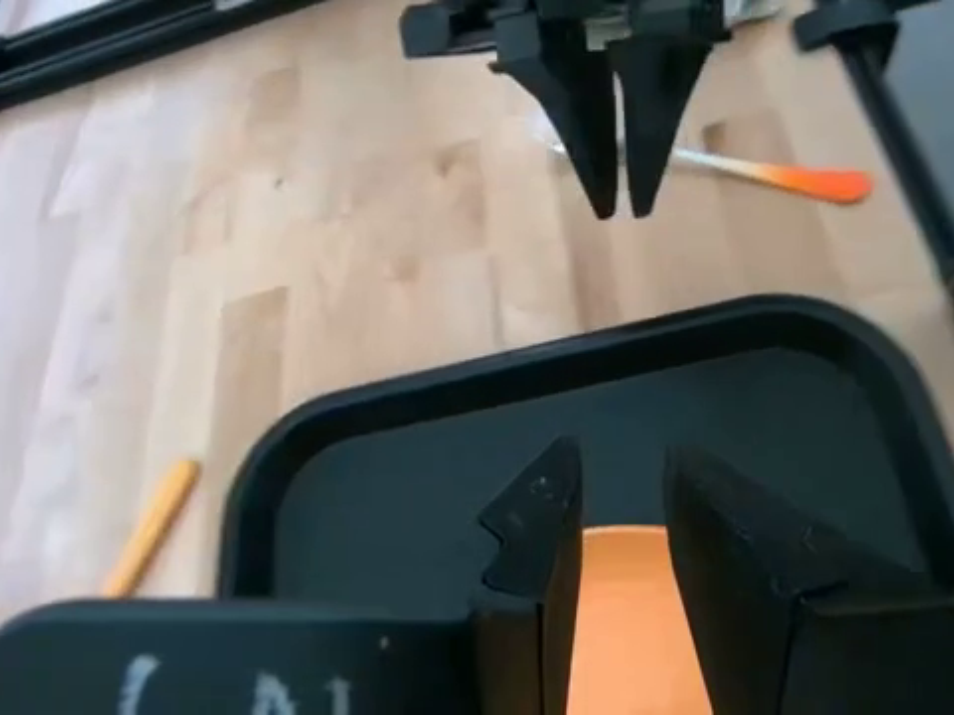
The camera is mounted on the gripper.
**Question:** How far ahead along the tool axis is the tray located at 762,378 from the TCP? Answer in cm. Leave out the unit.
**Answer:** 20.3

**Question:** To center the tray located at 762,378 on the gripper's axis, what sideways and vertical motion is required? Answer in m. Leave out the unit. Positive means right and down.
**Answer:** (0.087, 0.061)

